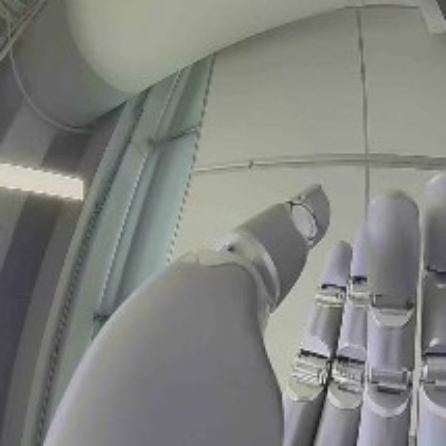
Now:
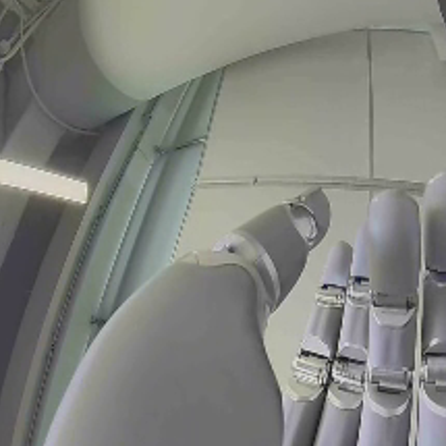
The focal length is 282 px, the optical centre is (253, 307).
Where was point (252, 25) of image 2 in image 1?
[241, 10]
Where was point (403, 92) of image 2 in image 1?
[395, 67]
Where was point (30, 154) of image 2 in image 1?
[24, 155]
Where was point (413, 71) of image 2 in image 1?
[404, 46]
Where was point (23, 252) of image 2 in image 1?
[23, 254]
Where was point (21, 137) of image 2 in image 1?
[14, 140]
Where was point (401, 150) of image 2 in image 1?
[395, 124]
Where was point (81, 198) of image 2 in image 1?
[78, 195]
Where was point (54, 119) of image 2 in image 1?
[47, 119]
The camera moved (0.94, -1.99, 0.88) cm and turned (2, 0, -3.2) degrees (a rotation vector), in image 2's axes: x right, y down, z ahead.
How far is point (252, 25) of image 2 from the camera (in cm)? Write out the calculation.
Match in image 1: (241, 10)
Lens distortion: too large to triangulate
Depth ≈ 108.1 cm
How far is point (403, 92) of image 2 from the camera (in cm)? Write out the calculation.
Match in image 1: (395, 67)
Lens distortion: too large to triangulate
Depth ≈ 112.0 cm
